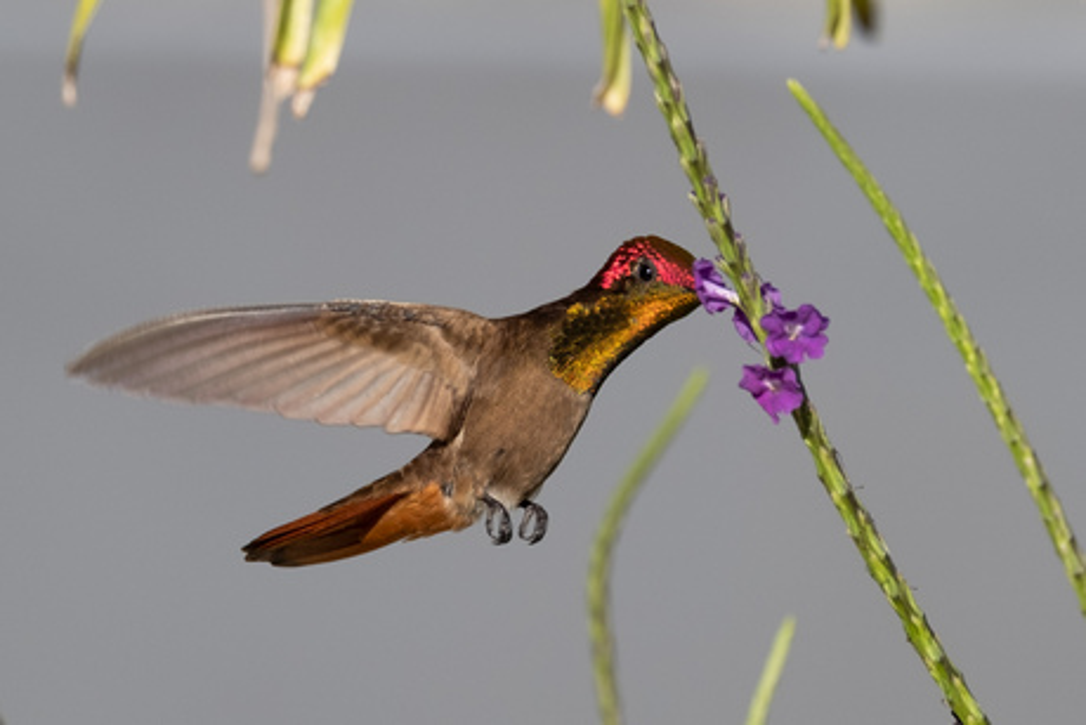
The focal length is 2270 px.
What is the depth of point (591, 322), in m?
0.310
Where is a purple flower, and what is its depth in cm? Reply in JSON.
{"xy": [773, 390], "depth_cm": 29.0}
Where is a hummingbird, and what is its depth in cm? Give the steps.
Location: (414, 388)
Edge pixels: (69, 374), (697, 303)
Size in the image = √((697 - 69)² + (374 - 303)²) = 632 px
Physical size ≈ 8.9 cm
Depth = focal length × physical size / size in the image = 2270 × 8.9 / 632 = 32.0 cm
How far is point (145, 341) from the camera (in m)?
0.298
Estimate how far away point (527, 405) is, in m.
0.323
